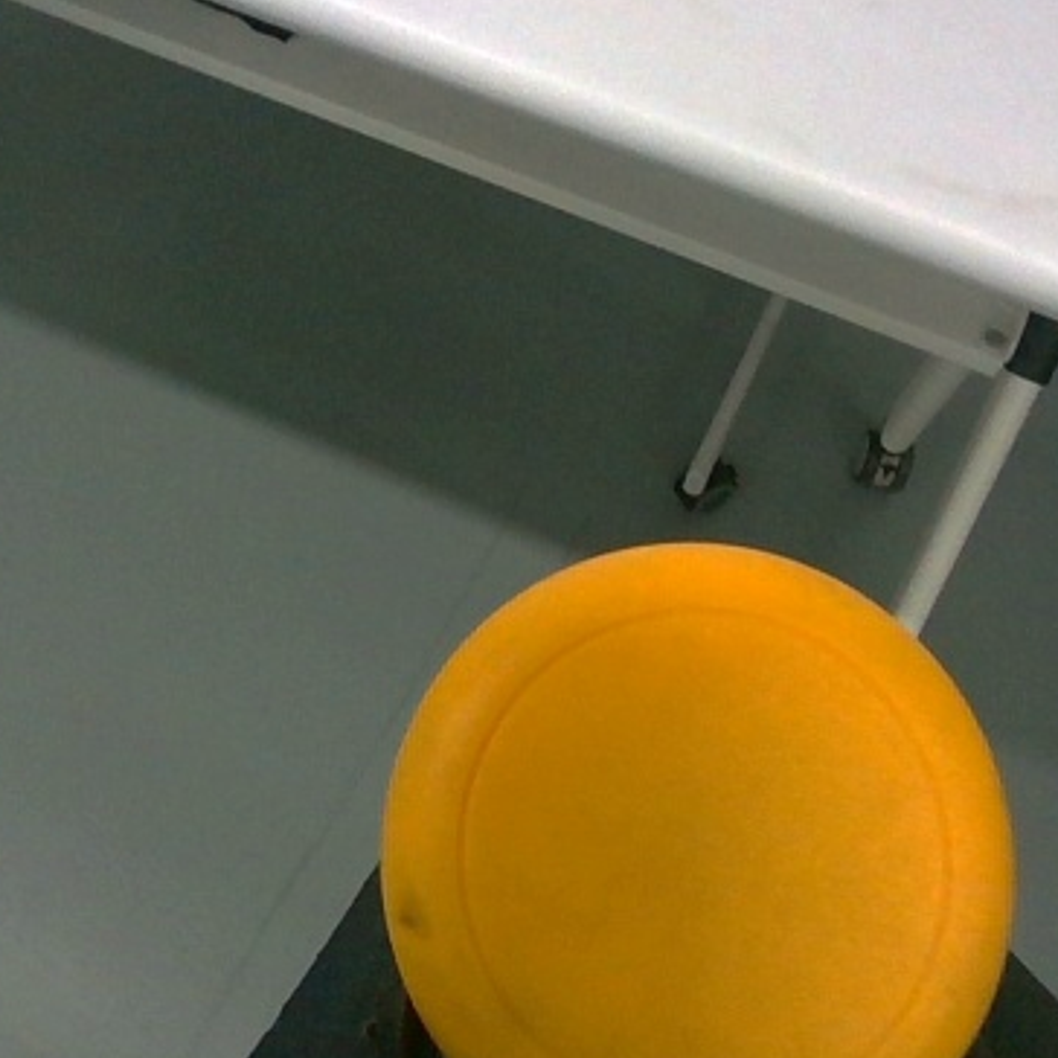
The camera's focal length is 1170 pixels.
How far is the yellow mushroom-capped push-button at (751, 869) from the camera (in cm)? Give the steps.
True size ~ 3.7 cm
Edges: (382, 869), (1015, 869)
Apparent size = 1015 - 382 = 633 px
Distance = focal length * true size / apparent size = 1170 * 3.7 / 633 = 6.8 cm
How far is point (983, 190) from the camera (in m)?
0.441
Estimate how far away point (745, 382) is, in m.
1.191
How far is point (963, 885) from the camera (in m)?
0.067
